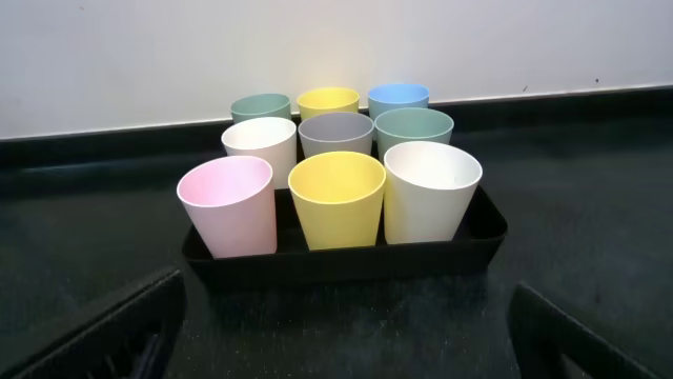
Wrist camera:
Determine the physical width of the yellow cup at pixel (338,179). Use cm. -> 6.1 centimetres
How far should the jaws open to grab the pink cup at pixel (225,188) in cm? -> 6.3 centimetres
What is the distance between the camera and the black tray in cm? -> 26.4 centimetres
